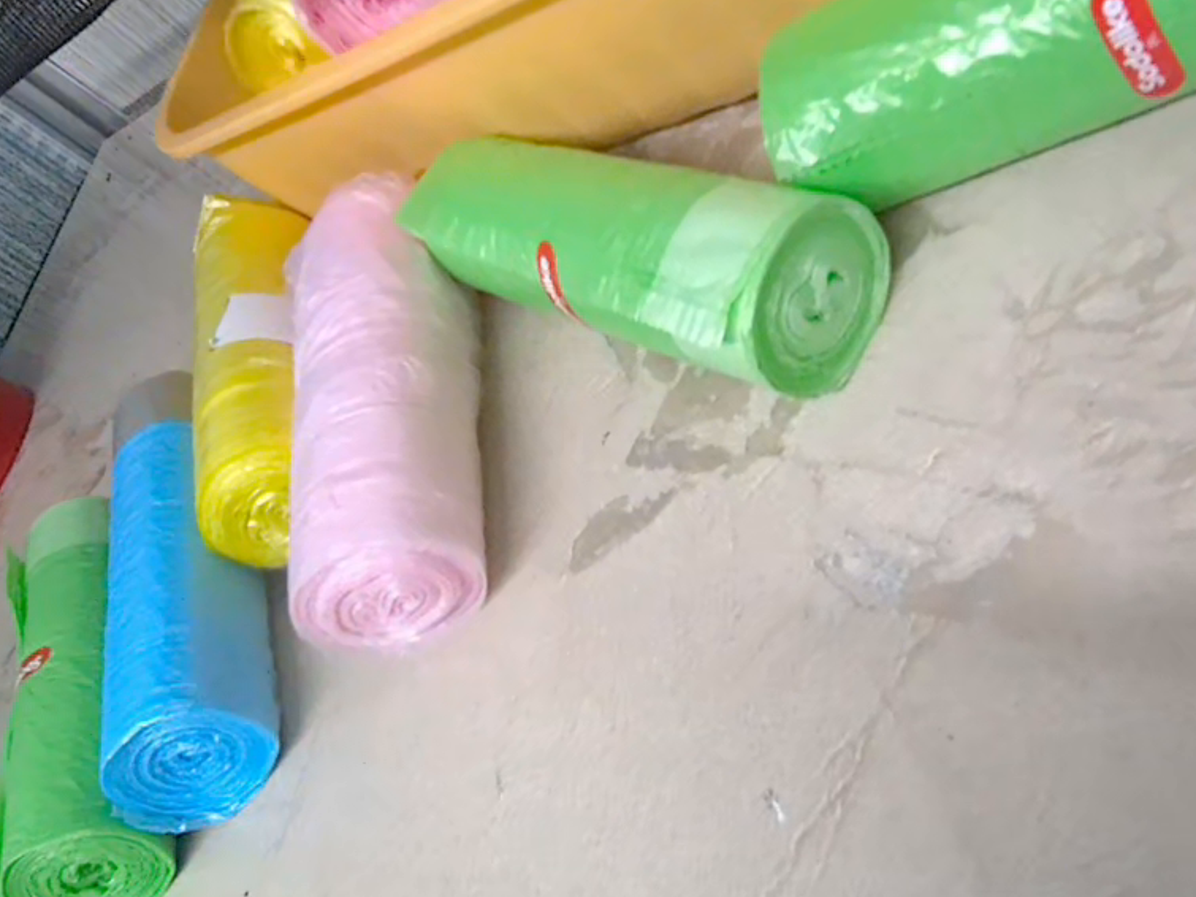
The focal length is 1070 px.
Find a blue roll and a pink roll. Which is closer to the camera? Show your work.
Blue roll: at (190, 683), depth ≈ 30.0 cm
Pink roll: at (390, 571), depth ≈ 27.1 cm
Comparison: 27.1 < 30.0
Closer: pink roll
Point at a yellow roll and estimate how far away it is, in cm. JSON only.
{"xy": [274, 49], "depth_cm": 33.3}
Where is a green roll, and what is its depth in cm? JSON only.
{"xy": [738, 273], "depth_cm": 22.1}
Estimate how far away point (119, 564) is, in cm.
34.0
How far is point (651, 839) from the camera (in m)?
0.23
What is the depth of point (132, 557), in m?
0.34
